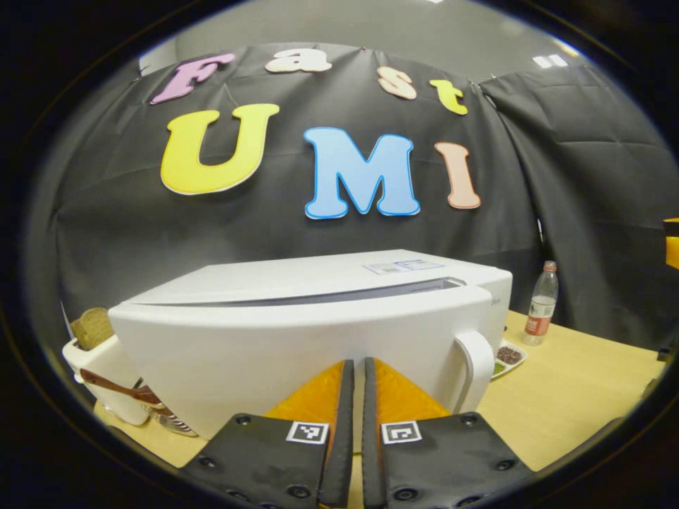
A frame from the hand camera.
more remote of the surface at column 531, row 162 and the surface at column 507, row 355 - The surface at column 531, row 162.
the surface at column 519, row 194 z distance from camera - 78 cm.
measured depth of the surface at column 338, row 157 - 61 cm.
the surface at column 339, row 289 z distance from camera - 20 cm.
